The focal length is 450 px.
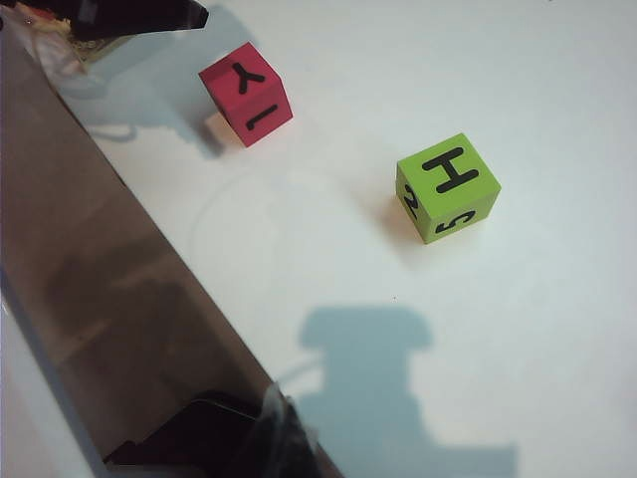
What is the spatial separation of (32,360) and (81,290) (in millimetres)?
952

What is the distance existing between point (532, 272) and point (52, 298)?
1.250 m

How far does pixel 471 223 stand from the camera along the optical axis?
34.2 cm

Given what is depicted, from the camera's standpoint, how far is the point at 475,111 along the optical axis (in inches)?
15.05

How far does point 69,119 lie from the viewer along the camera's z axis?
56.01 inches

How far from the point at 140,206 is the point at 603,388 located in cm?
37.9

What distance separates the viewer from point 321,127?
1.302 feet

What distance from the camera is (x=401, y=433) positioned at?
300 mm

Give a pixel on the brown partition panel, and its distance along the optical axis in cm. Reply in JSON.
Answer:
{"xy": [110, 300], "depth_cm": 118.6}

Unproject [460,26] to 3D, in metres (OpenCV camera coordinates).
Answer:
(0.125, -0.193, 0.417)

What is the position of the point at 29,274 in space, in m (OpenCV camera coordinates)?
(-0.808, 0.101, 1.246)

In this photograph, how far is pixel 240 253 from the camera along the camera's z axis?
14.29 inches

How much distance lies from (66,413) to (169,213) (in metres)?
0.171

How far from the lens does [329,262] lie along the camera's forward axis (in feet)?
1.149

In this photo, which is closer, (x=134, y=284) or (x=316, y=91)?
(x=316, y=91)

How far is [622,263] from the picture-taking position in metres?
0.321

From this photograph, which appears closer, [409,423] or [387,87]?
[409,423]

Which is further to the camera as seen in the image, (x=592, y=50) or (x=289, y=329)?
(x=592, y=50)
